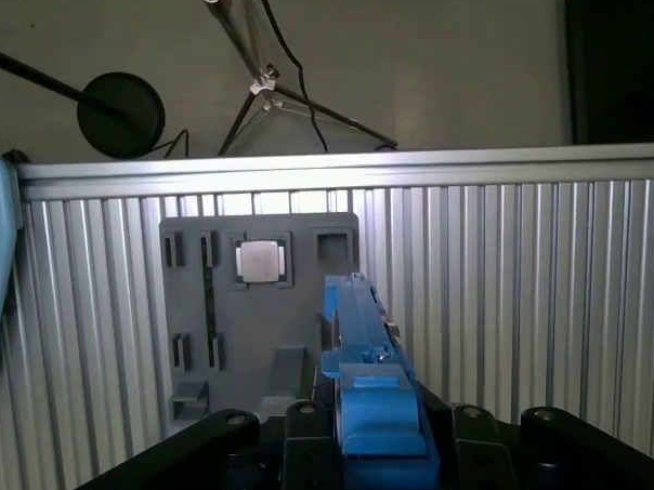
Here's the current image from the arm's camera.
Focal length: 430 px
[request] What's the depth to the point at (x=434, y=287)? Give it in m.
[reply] Around 0.462 metres
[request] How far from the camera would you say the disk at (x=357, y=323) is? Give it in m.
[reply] Around 0.171 metres
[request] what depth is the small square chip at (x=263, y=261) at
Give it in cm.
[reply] Around 43.8 centimetres
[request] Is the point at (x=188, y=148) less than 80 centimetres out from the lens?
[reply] No
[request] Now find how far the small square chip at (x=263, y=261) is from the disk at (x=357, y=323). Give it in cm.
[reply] Around 27.8 centimetres
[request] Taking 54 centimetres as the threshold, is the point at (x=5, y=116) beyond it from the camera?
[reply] Yes
